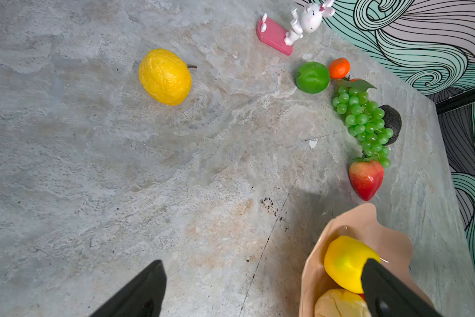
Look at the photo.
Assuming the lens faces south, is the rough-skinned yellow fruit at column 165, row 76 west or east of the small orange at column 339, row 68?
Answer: east
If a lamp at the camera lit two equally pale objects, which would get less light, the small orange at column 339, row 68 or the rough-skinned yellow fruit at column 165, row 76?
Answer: the small orange
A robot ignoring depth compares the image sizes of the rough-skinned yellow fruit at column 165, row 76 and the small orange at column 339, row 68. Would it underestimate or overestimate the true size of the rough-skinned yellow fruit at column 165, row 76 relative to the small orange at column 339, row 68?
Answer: overestimate
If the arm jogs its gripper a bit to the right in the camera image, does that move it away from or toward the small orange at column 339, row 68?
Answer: toward
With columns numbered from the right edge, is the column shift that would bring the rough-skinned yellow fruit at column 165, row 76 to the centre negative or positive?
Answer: negative
